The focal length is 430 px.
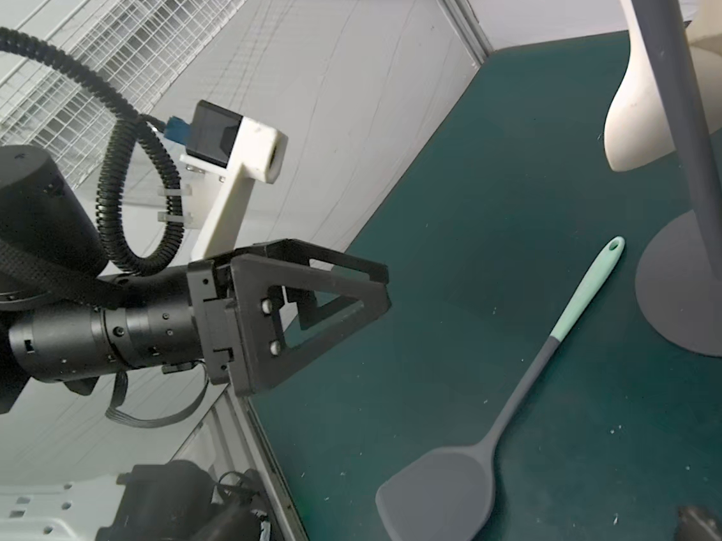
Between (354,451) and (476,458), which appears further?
(354,451)

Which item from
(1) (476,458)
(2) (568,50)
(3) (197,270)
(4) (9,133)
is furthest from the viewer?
(2) (568,50)

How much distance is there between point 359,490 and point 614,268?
0.33m

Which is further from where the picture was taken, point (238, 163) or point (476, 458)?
point (476, 458)

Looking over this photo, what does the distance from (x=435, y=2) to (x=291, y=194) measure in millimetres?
407

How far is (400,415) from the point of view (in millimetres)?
462

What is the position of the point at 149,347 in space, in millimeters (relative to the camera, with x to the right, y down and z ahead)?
(-109, 39, 262)

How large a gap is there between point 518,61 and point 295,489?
0.71 meters

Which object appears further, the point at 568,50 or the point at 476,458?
the point at 568,50

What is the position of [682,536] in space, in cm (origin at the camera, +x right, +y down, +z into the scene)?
(6.9, 5.4, 7.8)

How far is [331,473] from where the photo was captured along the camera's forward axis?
1.602 feet

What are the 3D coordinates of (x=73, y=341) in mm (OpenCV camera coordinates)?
(-148, 36, 269)

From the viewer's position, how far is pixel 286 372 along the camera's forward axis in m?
0.23

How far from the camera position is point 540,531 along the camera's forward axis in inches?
11.59

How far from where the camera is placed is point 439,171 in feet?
2.30

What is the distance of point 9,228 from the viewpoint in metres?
0.24

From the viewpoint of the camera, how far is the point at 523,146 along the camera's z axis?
579 millimetres

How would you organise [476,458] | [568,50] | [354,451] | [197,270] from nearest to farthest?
[197,270], [476,458], [354,451], [568,50]

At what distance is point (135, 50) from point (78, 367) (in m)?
0.46

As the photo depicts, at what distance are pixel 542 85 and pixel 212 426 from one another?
72.0cm

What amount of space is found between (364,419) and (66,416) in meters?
0.47

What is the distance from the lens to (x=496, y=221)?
53.0 cm

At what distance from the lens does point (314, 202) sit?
0.76 m
